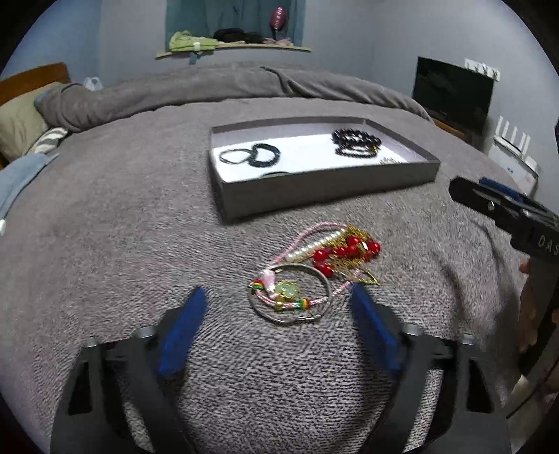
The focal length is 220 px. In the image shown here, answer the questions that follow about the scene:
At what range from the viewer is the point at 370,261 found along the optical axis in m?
0.144

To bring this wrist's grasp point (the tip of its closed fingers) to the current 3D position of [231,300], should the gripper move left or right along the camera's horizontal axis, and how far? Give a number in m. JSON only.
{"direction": "left", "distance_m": 0.028}

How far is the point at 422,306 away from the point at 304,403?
0.093m

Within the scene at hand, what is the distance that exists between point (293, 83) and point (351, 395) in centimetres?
83.2

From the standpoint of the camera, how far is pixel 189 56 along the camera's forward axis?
1.455 metres

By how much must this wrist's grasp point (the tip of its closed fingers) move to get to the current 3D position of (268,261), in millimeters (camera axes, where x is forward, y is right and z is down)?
(15, -7, -14)

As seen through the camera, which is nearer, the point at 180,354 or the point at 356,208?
the point at 180,354

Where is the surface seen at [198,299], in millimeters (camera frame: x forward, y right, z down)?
(106, -43, 37)

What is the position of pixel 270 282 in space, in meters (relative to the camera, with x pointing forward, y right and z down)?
(0.127, -0.006, 0.031)

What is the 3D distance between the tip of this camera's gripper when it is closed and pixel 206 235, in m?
0.074

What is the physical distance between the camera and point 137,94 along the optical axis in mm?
549

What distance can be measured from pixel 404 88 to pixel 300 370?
7.114 feet

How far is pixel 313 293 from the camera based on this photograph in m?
0.124

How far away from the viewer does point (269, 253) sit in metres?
0.151

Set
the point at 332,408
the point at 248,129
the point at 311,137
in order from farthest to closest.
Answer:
the point at 311,137 → the point at 248,129 → the point at 332,408

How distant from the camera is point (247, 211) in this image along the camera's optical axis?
180 mm

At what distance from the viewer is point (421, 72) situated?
1.085 m

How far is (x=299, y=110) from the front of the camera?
1.668 feet

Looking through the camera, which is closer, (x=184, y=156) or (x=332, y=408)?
(x=332, y=408)

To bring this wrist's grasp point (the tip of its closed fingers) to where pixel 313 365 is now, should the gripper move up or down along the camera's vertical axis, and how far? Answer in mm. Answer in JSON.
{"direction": "down", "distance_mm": 31}

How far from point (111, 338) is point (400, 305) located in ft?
0.583

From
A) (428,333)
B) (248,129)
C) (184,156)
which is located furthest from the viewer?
(248,129)

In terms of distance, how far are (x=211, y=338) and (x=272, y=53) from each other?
8.197 feet

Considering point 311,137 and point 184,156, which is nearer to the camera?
point 184,156

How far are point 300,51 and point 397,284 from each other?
255.6 cm

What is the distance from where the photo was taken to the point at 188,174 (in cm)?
24.1

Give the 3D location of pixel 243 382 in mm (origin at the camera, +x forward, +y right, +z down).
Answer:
(82, -17, 71)
